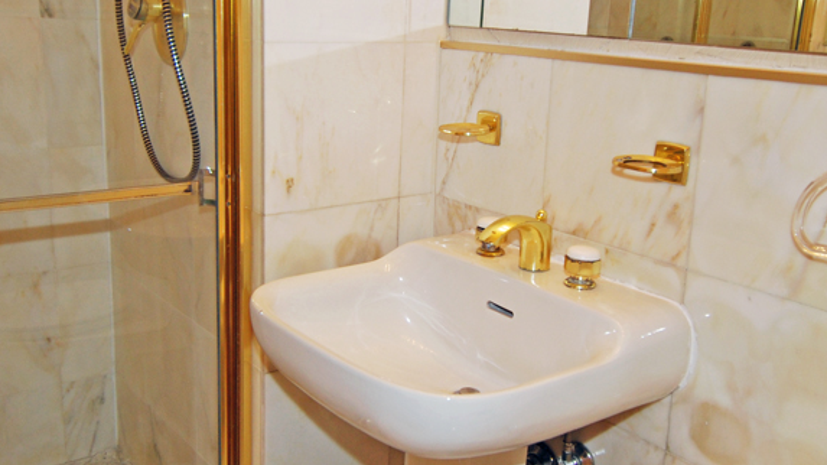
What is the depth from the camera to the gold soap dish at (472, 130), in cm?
162.7
